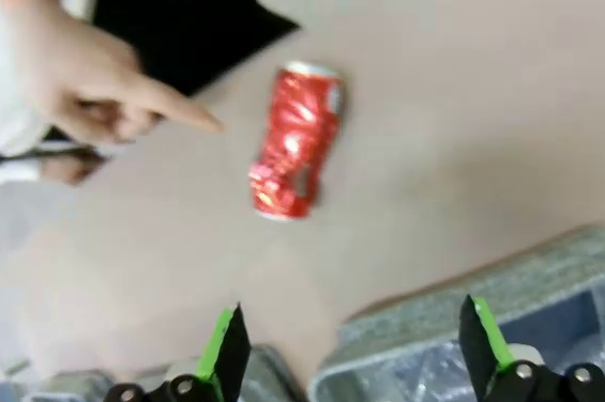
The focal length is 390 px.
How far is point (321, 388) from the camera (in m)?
0.304
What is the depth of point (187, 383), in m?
0.093
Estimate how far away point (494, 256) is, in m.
0.311
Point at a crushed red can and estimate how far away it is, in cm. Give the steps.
Location: (305, 108)
Edges: (275, 218), (317, 65)
Size in pixels = sqrt((317 - 275)**2 + (218 - 65)**2) = 159 px
Actual size ~ 12.6 cm
Distance from the camera = focal length * actual size / size in pixels = 390 * 12.6 / 159 = 30.9 cm
